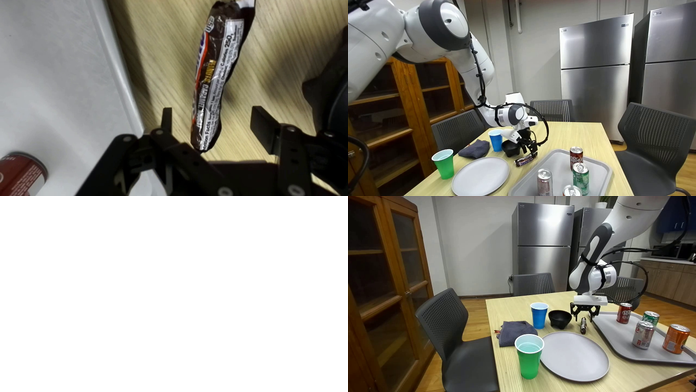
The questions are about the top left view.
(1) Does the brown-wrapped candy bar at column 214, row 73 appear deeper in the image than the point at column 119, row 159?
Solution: Yep
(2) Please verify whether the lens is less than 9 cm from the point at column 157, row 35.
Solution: Nope
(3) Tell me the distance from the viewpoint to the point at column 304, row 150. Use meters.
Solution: 0.092 m
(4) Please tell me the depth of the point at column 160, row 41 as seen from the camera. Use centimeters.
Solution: 16.8 cm
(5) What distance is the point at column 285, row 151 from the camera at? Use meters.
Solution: 0.091 m
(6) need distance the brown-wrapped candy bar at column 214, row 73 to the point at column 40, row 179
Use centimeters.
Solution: 23.7 cm
